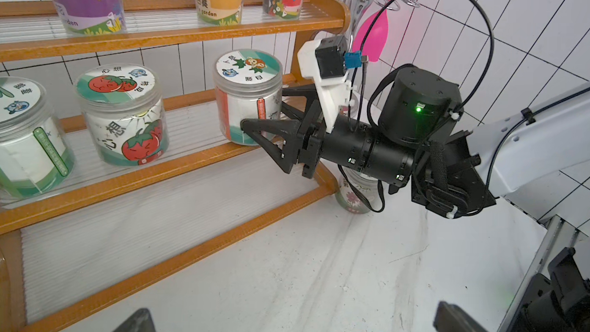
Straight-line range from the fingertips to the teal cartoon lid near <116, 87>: 0.308 meters.
